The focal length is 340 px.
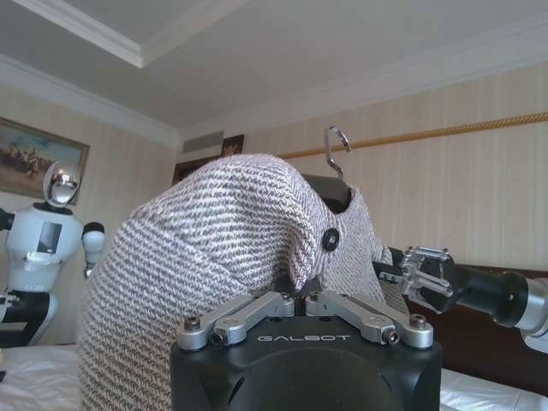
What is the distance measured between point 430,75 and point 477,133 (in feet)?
1.681

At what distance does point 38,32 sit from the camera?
2435mm

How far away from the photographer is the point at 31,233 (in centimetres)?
149.3

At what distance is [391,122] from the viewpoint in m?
2.256

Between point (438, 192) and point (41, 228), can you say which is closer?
point (41, 228)

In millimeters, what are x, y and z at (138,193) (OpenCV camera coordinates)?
(-1524, -192, 3728)

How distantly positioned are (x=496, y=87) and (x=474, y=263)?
99.1 centimetres

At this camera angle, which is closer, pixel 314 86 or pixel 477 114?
pixel 477 114

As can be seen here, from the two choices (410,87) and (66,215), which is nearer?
(66,215)

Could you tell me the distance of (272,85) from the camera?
9.133 ft

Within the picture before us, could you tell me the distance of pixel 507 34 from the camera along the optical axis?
186.8cm

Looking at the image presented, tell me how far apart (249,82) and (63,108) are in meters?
1.866

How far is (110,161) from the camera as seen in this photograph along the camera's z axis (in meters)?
3.510

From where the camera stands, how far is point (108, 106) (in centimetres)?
350.1

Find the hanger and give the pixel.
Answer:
(333, 193)

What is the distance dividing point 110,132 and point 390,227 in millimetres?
2974

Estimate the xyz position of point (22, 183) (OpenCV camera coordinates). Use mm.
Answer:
(-2232, -236, 2946)

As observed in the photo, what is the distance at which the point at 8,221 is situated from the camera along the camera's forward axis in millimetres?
1481

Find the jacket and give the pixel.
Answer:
[206,266]
